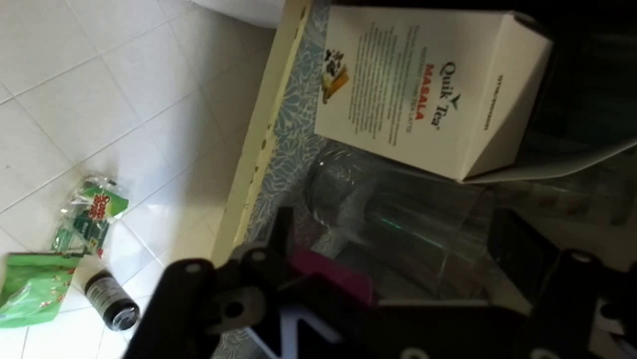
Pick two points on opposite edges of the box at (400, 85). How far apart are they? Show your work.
True span ≈ 14.6 cm
Edges: (322, 76), (533, 102)
Apparent span = √((533 - 322)² + (102 - 76)²) = 213 px
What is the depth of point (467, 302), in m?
0.097
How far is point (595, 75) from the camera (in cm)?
31.9
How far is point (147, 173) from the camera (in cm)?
58.5
